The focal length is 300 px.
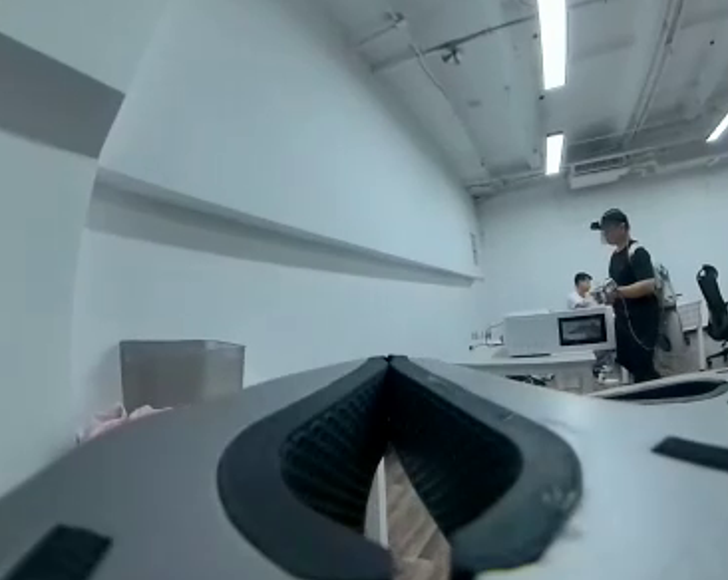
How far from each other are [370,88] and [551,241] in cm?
396.6

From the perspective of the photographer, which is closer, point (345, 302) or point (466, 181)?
point (345, 302)

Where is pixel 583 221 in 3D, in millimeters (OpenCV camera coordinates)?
(3588, -957, 4122)

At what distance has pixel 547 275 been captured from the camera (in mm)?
4412

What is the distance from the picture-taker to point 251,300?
1288mm

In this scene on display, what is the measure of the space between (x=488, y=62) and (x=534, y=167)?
2510 mm

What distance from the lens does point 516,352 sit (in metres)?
1.674

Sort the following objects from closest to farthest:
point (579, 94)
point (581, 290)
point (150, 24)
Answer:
point (150, 24)
point (579, 94)
point (581, 290)

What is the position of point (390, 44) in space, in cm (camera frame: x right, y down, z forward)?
(19.2, -186.0, 179.3)

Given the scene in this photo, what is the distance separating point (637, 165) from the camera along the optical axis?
3.364 metres

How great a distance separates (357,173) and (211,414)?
6.060 ft

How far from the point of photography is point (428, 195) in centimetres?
288.7

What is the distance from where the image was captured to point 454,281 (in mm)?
3907

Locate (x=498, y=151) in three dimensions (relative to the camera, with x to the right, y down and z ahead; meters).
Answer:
(1.875, -1.851, 3.604)

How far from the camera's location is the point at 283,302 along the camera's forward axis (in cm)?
144.5

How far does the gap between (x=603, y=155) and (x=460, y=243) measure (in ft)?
8.922

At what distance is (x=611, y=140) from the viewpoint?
3.228 metres

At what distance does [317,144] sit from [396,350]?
164.2 cm

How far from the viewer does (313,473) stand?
7.9cm

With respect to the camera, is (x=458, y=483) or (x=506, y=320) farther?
(x=506, y=320)

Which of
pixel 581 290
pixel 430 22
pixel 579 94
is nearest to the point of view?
pixel 430 22

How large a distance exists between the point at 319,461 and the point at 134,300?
3.545 feet

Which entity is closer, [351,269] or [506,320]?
[506,320]
